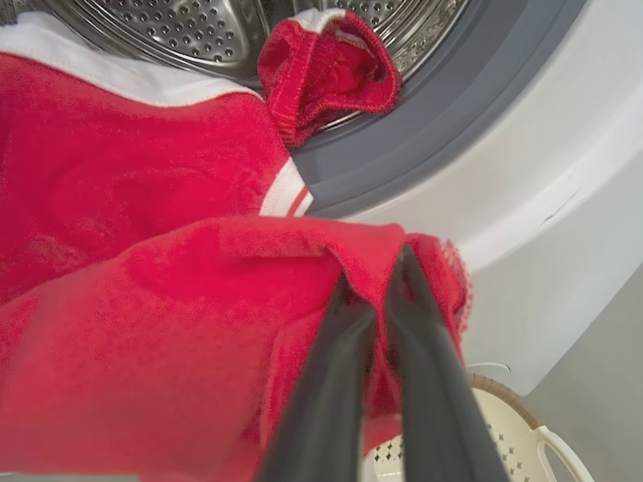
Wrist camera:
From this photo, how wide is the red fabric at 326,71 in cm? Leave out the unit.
7.4
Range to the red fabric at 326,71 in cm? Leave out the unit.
24.1
